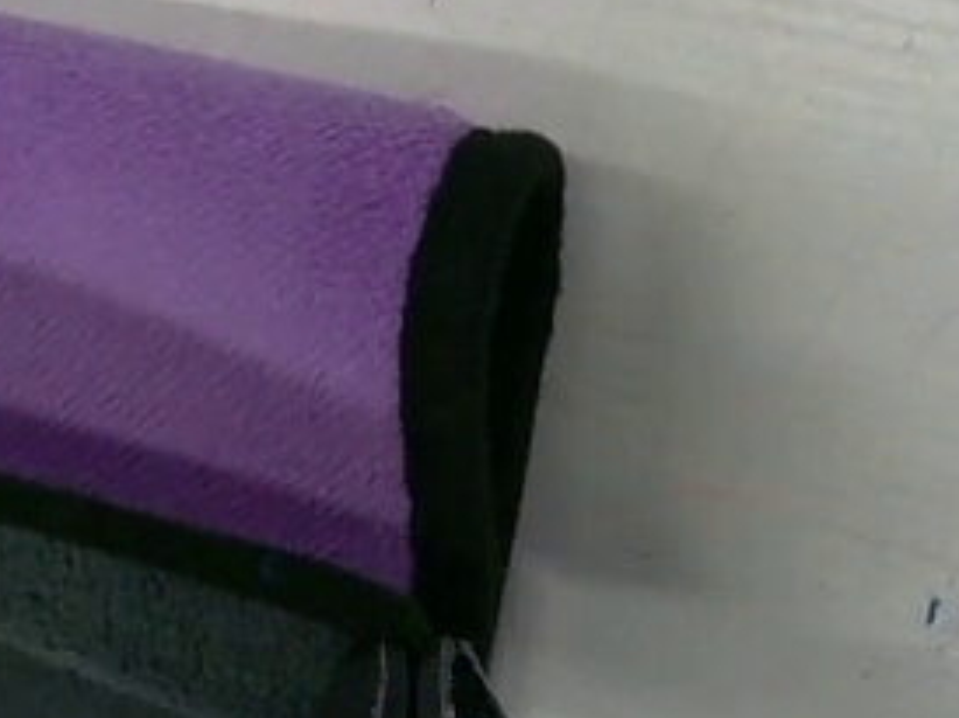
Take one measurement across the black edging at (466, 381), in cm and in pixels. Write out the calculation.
Physical size ≈ 6.3 cm
Edge pixels: (427, 619), (508, 135)
Apparent size = √((508 - 427)² + (619 - 135)²) = 491 px
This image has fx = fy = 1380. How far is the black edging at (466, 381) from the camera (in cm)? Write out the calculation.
Distance from the camera = focal length · physical size / apparent size = 1380 · 6.3 / 491 = 17.7 cm
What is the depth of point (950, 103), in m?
0.175
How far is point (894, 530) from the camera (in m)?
0.191
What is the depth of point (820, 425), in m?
0.190
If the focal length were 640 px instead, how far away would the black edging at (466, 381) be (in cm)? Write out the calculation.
Distance from the camera = focal length · physical size / apparent size = 640 · 6.3 / 491 = 8.2 cm
